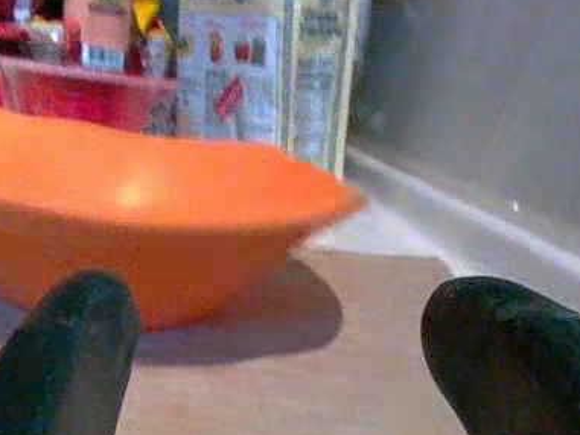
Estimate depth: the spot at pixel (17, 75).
about 39.2 cm

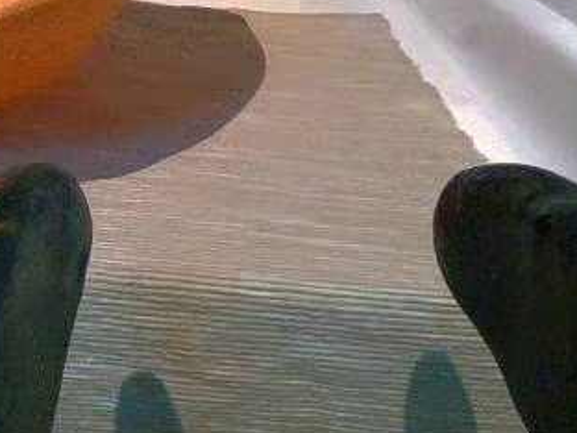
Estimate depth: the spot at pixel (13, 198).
about 8.5 cm

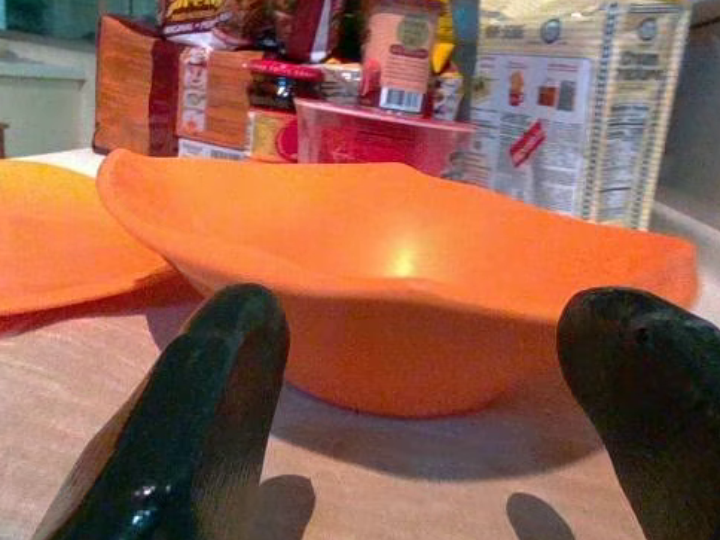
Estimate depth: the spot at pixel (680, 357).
about 7.2 cm

